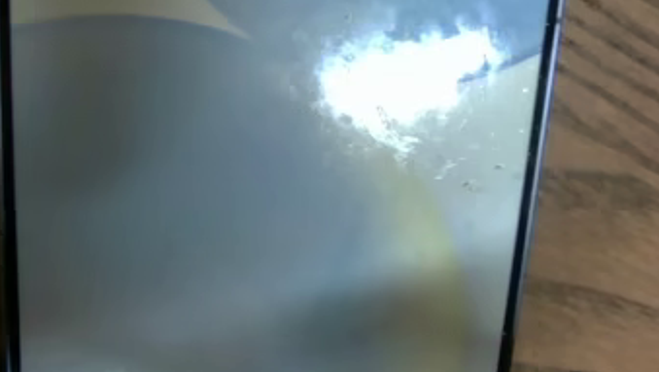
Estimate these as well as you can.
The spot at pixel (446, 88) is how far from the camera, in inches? About 3.6 inches
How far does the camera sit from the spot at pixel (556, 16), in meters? About 0.096 meters
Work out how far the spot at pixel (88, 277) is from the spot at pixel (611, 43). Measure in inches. About 3.4 inches
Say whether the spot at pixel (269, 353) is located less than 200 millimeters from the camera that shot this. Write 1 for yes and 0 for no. 1
